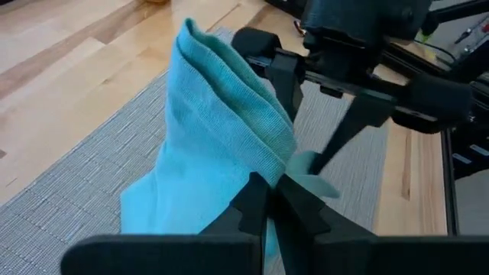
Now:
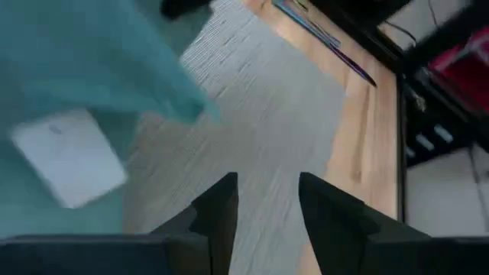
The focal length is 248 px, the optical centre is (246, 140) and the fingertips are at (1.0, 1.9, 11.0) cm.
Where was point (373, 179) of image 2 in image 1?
[421, 196]
